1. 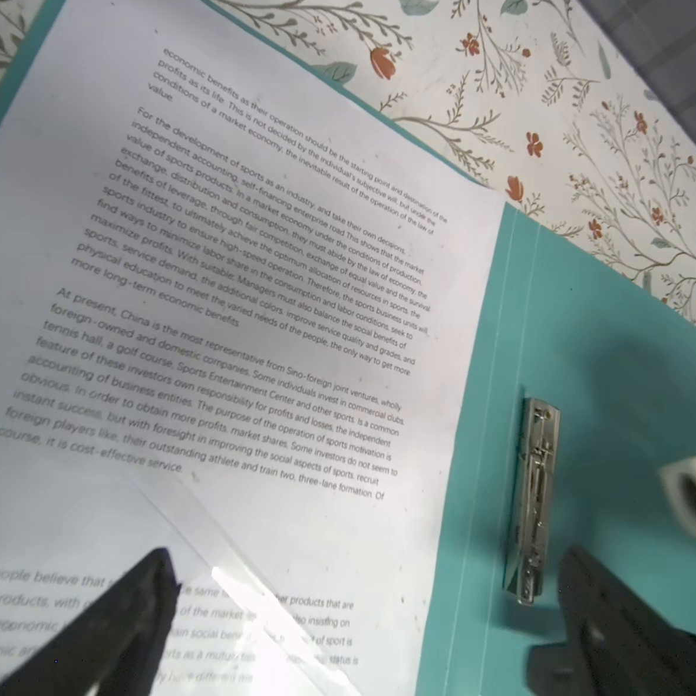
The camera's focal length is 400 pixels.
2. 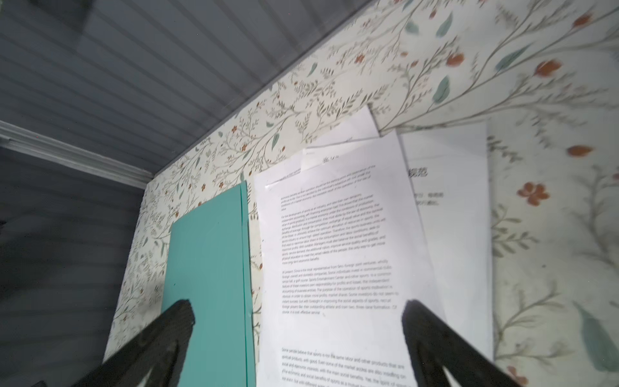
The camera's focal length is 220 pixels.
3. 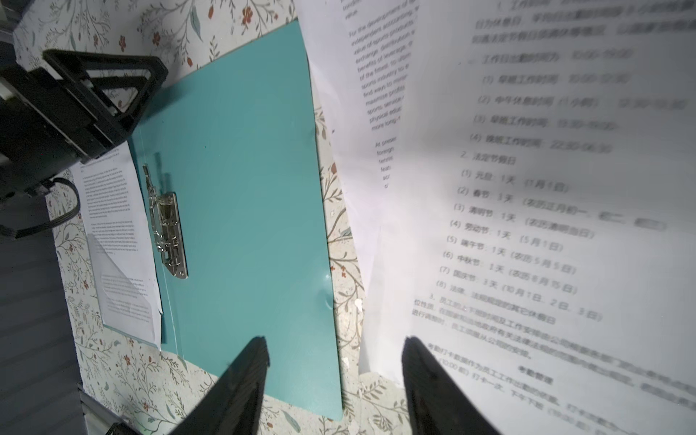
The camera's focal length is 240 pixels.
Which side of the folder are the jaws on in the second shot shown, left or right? right
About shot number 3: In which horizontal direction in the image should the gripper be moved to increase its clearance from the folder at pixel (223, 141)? right
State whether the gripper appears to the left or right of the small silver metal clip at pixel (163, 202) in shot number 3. right
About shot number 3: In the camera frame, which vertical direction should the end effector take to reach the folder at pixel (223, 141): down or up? up
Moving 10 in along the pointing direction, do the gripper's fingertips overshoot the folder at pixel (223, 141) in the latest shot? yep
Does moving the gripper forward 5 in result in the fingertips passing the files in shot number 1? yep
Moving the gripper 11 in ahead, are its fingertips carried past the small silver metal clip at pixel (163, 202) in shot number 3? yep
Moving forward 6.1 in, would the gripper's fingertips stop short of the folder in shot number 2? yep
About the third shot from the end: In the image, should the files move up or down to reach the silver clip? down
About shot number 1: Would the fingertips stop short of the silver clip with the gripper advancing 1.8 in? yep
